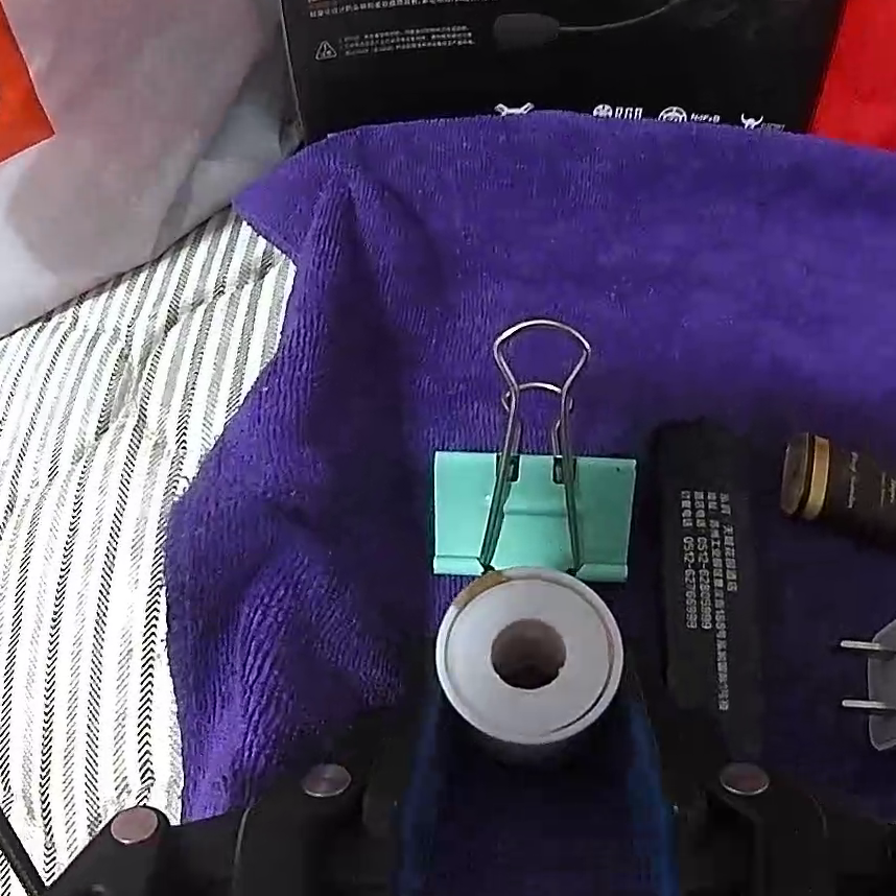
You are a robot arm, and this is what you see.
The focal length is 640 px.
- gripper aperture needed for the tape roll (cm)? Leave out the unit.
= 3.0
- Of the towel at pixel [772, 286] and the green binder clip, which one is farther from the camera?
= towel
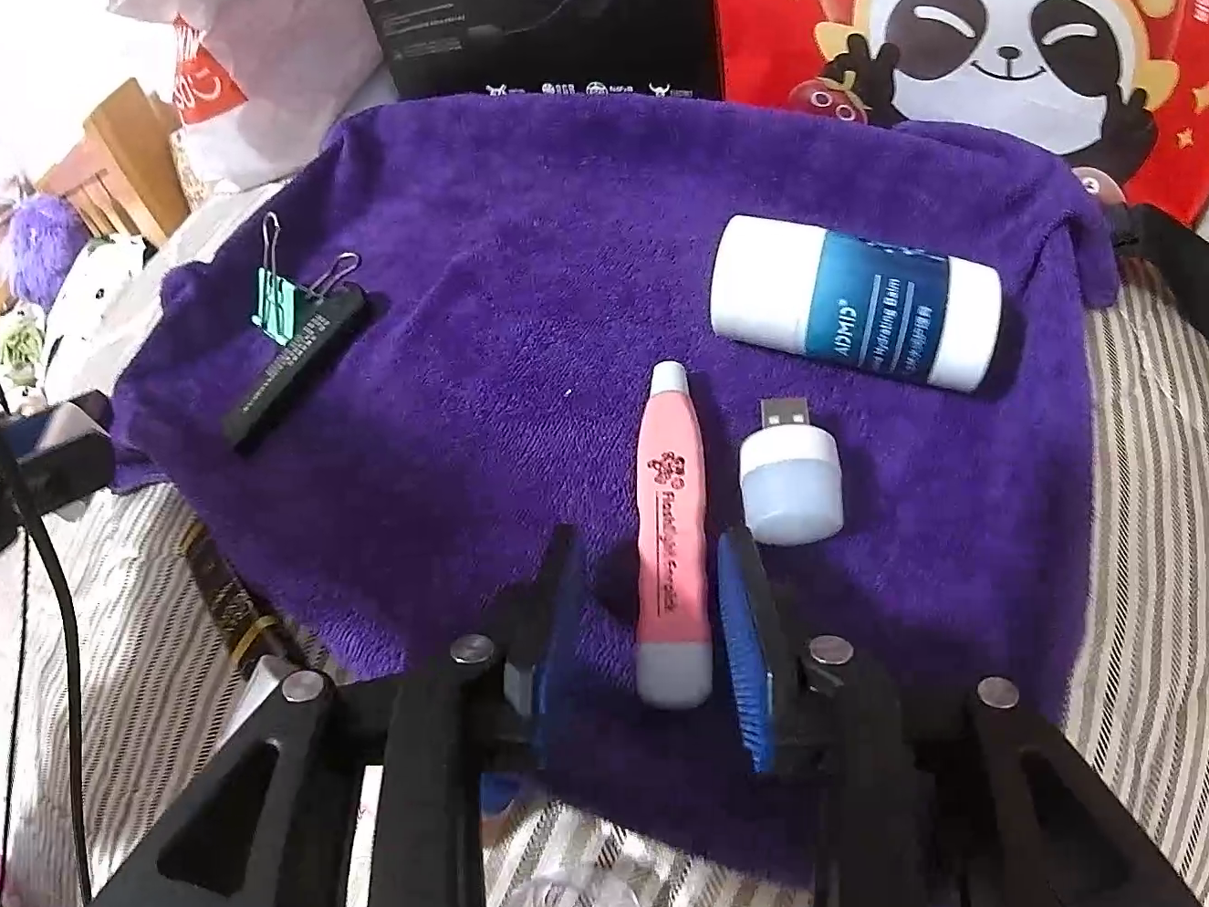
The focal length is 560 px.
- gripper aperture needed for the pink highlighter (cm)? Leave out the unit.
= 1.4
